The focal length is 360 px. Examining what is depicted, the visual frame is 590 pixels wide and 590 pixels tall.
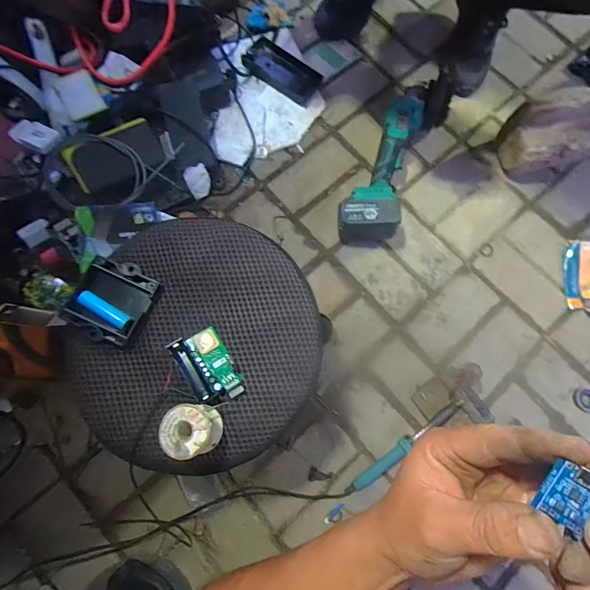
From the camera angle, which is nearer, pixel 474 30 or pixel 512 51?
pixel 474 30

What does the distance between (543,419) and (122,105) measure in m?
0.96

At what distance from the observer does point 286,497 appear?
0.61m

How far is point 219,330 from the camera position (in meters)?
0.46

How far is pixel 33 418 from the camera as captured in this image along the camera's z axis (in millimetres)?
610

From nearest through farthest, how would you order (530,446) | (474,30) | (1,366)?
1. (530,446)
2. (1,366)
3. (474,30)

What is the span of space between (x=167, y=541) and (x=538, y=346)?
73.3 cm

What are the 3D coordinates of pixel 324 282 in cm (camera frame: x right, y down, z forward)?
(5.6, -2.4, 70.0)

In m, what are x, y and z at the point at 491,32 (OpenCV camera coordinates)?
(0.411, -0.548, 0.755)

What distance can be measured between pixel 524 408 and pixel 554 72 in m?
0.76

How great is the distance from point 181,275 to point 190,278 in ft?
0.04

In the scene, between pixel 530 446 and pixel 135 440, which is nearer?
pixel 530 446

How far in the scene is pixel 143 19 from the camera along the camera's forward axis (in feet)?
2.35

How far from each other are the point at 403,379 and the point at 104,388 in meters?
0.49

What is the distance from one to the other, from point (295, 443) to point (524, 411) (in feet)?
1.35

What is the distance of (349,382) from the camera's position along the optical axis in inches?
26.03

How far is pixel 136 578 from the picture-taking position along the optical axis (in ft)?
1.76

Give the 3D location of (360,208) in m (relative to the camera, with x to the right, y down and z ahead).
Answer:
(0.119, -0.156, 0.654)

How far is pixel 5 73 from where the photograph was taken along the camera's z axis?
644mm

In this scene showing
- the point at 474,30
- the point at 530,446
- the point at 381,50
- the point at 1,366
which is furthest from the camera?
the point at 381,50

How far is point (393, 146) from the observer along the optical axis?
2.314 feet

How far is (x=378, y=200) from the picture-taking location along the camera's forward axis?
0.65 metres

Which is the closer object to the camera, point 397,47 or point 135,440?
point 135,440
